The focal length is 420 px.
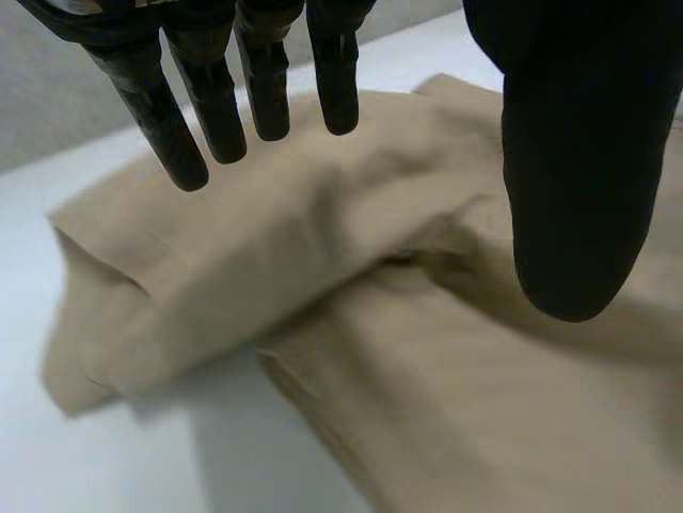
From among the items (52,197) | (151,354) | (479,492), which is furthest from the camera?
(52,197)

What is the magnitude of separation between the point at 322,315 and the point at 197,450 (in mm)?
96

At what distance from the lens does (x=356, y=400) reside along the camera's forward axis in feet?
0.686

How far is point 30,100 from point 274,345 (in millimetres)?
622

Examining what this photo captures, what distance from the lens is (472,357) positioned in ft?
0.702

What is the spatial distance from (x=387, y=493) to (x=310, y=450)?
1.59 inches

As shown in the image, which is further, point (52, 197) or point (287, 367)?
point (52, 197)

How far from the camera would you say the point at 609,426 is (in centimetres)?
17.9

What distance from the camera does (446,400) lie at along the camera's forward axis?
0.644 feet

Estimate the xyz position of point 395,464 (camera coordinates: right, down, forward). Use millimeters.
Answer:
(23, 90, 184)

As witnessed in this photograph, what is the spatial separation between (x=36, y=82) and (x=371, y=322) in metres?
0.654

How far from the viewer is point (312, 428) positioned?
0.666ft

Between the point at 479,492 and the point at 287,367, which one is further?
the point at 287,367

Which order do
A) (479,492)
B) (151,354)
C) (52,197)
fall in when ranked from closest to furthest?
(479,492) → (151,354) → (52,197)

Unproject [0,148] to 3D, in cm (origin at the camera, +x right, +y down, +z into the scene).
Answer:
(-51.0, -16.7, 61.9)

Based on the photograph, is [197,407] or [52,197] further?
[52,197]

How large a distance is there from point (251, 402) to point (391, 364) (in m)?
0.076

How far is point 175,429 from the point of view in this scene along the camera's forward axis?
0.216 m

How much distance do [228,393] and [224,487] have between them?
0.160 ft

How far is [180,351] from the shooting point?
234mm

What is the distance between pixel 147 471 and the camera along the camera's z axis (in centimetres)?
20.1

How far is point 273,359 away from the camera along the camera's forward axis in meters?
0.236

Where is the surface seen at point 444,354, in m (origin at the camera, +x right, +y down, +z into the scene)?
(0.053, 0.049, 0.216)
